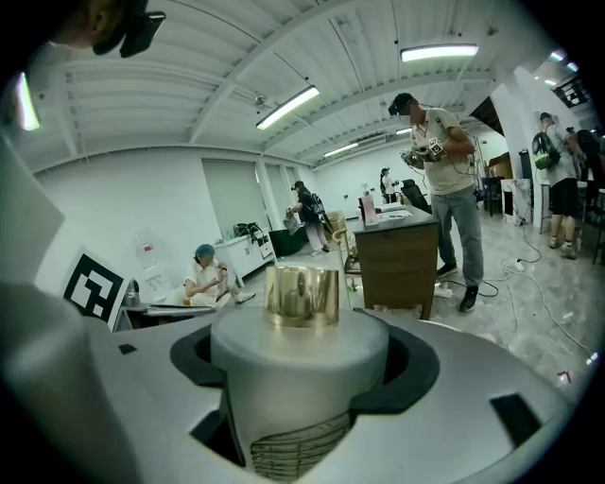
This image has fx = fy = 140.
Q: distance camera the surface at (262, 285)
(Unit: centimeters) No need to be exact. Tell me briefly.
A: The range from the camera to the surface at (262, 285) is 211 centimeters.
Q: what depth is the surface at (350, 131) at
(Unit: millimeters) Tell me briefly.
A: The surface at (350, 131) sits 3382 millimeters from the camera.
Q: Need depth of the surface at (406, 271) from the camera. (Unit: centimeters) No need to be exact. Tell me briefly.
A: From the lens, the surface at (406, 271) is about 72 centimeters away.
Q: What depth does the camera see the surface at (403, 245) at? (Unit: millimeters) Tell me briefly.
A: The surface at (403, 245) sits 693 millimeters from the camera.
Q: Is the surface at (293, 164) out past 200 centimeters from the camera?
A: Yes.
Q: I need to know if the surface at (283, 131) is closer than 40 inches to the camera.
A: No.
